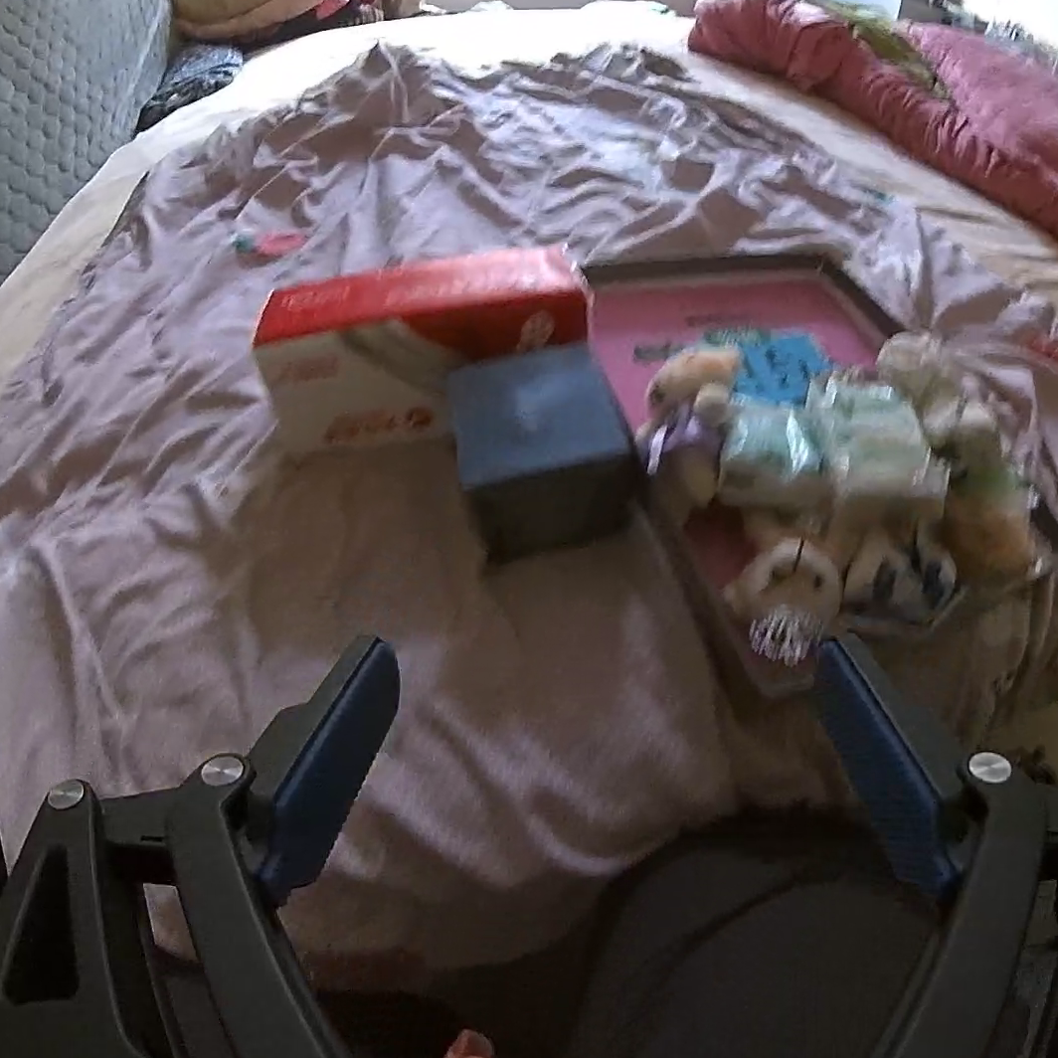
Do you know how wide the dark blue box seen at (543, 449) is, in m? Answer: approx. 0.075 m
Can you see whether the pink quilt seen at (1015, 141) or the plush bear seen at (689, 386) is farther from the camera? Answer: the pink quilt
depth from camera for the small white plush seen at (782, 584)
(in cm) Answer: approx. 24.1 cm
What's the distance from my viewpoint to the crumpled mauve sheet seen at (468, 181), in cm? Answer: approx. 53.4 cm
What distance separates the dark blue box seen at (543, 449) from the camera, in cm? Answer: approx. 25.8 cm
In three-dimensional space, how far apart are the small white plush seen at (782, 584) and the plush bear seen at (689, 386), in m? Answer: approx. 0.108 m
